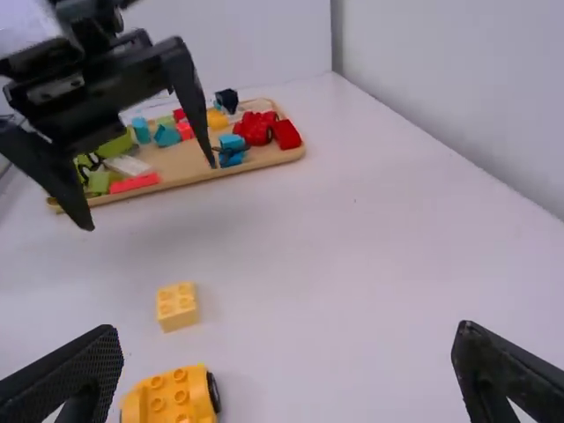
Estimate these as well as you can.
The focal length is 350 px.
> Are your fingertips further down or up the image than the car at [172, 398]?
Up
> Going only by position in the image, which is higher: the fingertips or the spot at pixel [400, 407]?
The fingertips
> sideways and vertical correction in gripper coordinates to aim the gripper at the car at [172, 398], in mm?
Left by 76 mm and down by 139 mm
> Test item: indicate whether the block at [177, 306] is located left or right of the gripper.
Left
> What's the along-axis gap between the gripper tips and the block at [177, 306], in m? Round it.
0.16 m
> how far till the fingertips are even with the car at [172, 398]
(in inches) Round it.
3 in
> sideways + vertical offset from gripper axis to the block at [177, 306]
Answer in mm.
Left by 92 mm and down by 126 mm
